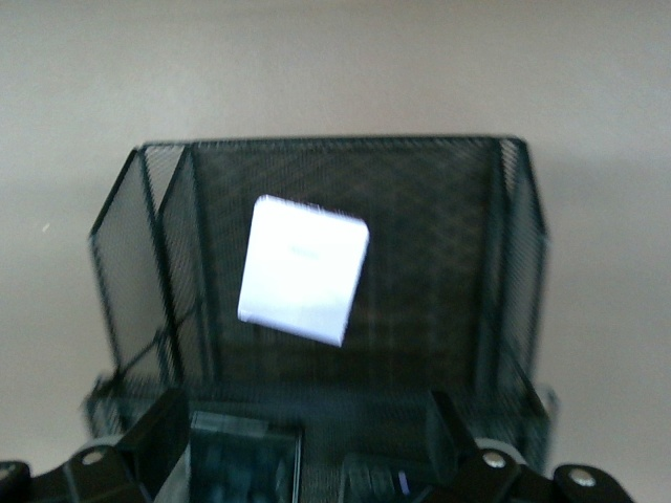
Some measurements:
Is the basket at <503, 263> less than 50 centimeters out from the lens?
Yes
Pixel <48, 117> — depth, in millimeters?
339
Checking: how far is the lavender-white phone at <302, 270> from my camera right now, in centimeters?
25.8
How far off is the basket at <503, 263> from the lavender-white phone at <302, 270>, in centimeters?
13.6
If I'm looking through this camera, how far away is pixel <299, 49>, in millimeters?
302
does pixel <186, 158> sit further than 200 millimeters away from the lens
Yes
